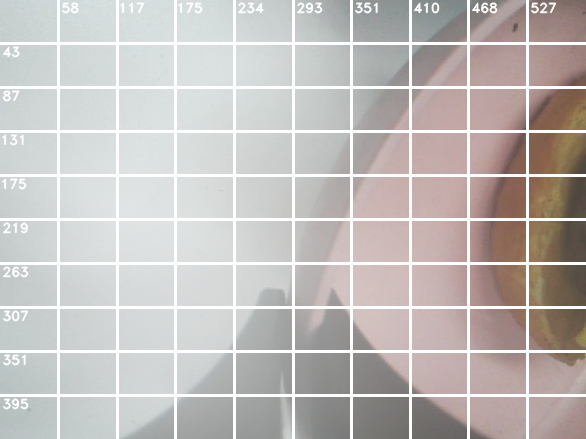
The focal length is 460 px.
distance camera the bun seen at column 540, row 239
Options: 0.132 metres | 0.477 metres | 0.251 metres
0.132 metres
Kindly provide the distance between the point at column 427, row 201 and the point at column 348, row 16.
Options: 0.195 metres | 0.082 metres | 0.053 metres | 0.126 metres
0.126 metres
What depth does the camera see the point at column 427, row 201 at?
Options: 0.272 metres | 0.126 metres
0.126 metres
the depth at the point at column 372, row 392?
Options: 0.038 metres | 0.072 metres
0.072 metres
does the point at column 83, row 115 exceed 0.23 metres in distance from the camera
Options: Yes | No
No
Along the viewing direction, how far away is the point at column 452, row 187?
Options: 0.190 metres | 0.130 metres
0.130 metres
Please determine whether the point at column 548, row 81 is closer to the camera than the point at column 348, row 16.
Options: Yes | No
Yes
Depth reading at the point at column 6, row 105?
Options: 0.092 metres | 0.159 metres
0.159 metres
